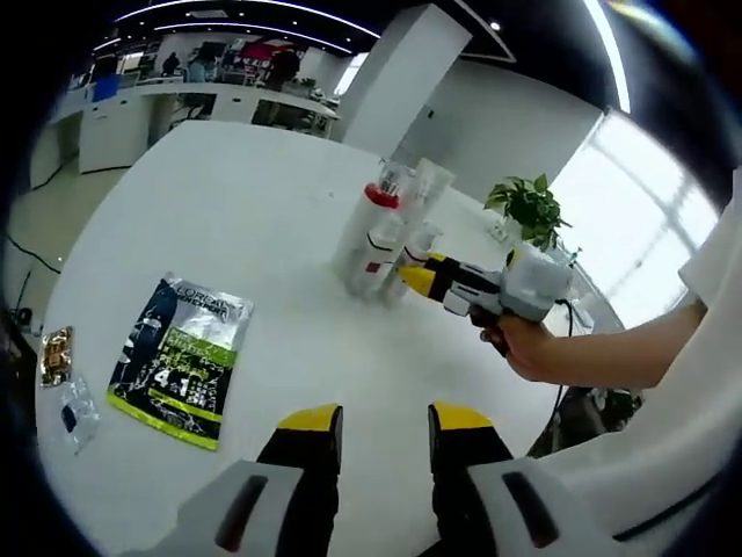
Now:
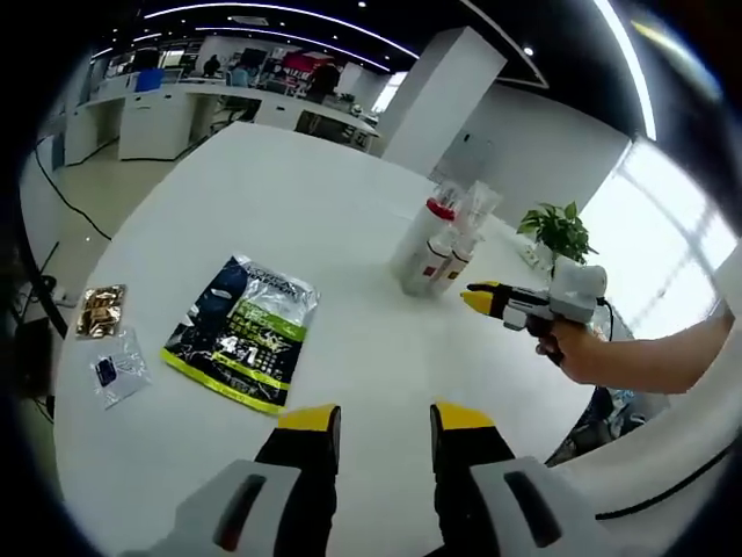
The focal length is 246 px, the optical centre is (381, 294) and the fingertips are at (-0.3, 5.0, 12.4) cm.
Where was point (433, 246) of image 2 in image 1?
[373, 239]
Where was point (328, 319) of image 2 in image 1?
[262, 335]
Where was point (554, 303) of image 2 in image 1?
[506, 297]
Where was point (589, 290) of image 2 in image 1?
[549, 291]
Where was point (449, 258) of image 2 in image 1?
[395, 250]
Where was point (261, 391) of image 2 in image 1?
[195, 425]
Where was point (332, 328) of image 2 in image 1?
[265, 345]
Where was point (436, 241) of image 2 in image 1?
[376, 234]
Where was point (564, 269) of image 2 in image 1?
[523, 262]
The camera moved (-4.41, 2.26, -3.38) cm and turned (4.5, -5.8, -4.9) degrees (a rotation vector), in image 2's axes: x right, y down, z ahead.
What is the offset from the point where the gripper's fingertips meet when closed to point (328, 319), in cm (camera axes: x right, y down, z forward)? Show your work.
In image 1: (262, 335)
Lens distortion: too large to triangulate
Depth by eye: about 26.1 cm
Right of the camera: about -5.7 cm
Down from the camera: about 2.8 cm
Offset = (right, down, depth) - fingertips = (-5.7, 2.8, 26.1) - (-0.3, 5.0, 12.4) = (-5.4, -2.2, 13.7) cm
Between the fingers? no
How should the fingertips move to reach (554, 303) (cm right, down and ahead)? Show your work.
In image 1: (506, 297)
Lens distortion: large, but it mostly cancels out here
Corrected for the turn = (506, 297) rotated by (-4.5, 5.8, 4.9) degrees = (538, 330)
Disparity in y = 330 - 303 = 27 px
Pixels from centre = 330 - 294 = 36 px
Depth = (focal length * move down - pixels from centre * move ahead) / disparity = (246 * 2.26 - 36 * (-3.38)) / 27 = (555.96 - (-121.68)) / 27 = 677.64 / 27 = 25.1 cm
Right of the camera: about 21.5 cm
Down from the camera: about 1.1 cm
Offset = (right, down, depth) - fingertips = (21.5, 1.1, 25.1) - (-0.3, 5.0, 12.4) = (21.8, -3.9, 12.7) cm
Between the fingers? no
